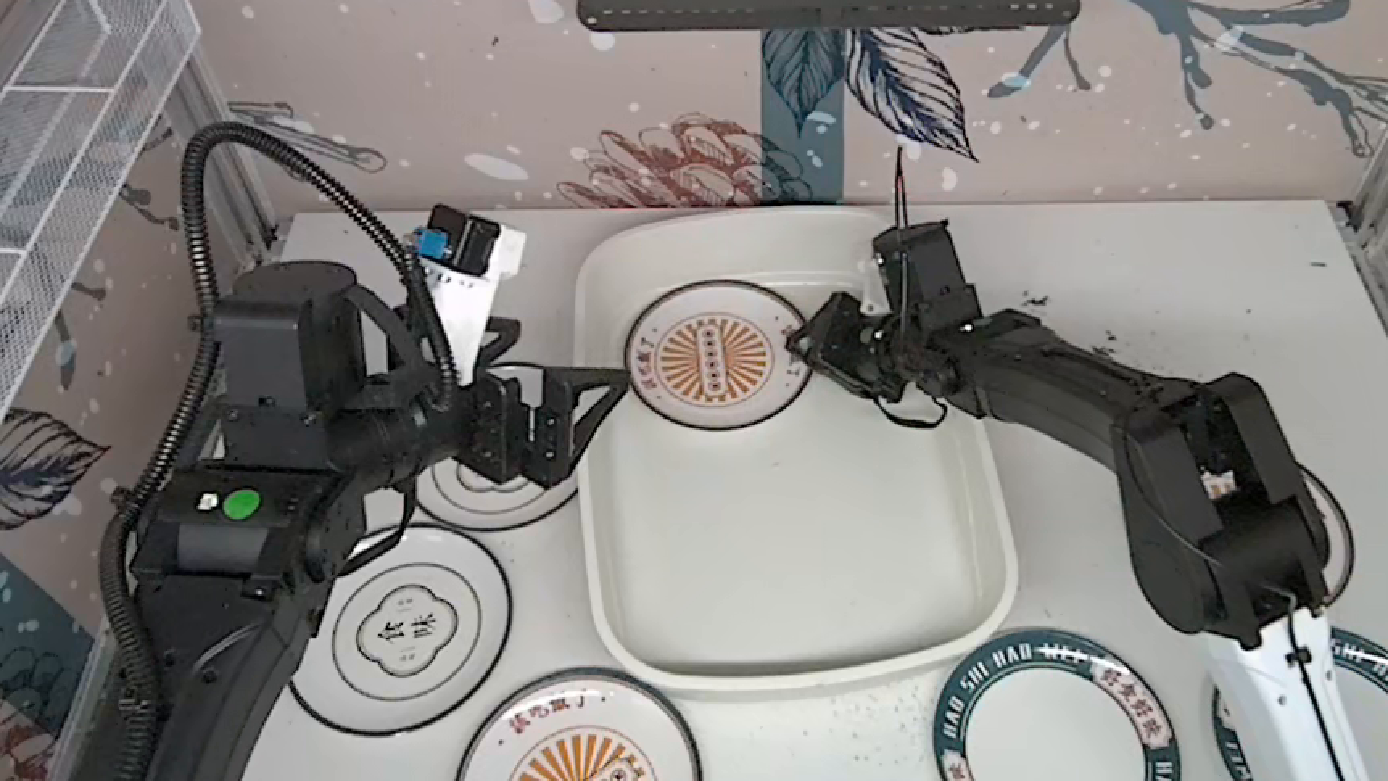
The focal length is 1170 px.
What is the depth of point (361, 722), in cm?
88.7
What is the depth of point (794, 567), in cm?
96.9
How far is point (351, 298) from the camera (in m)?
0.567
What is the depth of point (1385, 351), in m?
1.126
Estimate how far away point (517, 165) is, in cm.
122.9
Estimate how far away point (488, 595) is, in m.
0.957
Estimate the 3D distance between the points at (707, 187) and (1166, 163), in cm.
48.4
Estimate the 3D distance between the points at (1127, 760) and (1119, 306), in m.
0.455
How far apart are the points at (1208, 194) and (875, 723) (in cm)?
69.7
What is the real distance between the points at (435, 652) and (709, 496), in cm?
25.5
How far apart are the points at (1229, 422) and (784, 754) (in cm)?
42.2
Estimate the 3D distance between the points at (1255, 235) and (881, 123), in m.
0.409
